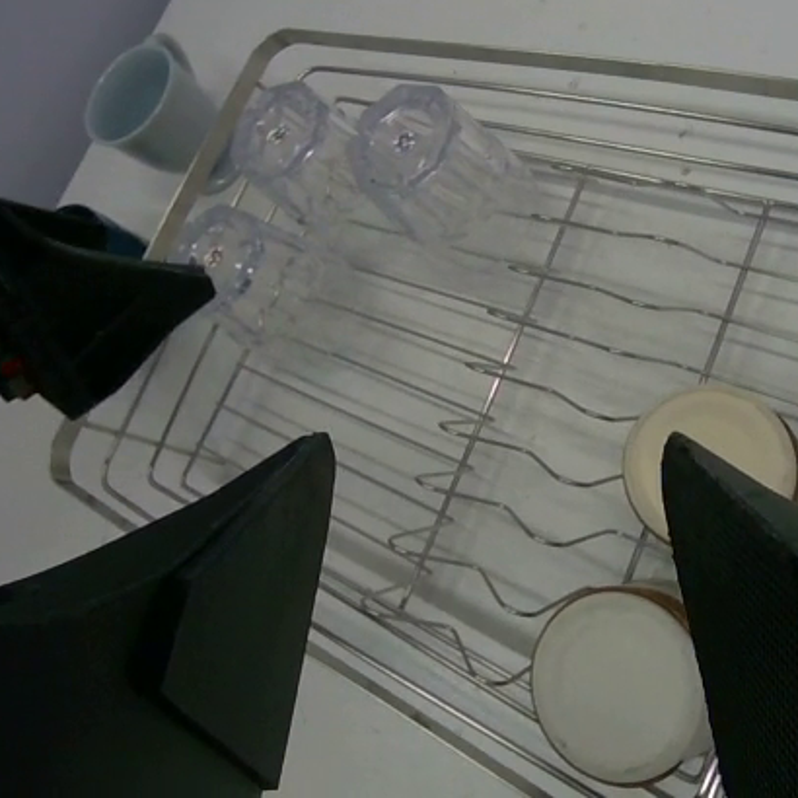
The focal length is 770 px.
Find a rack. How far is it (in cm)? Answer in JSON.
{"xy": [728, 222], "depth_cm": 43.2}
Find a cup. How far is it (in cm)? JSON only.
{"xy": [148, 108], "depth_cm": 58.4}
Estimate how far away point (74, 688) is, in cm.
6.4
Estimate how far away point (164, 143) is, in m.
0.556
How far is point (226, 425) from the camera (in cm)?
53.8
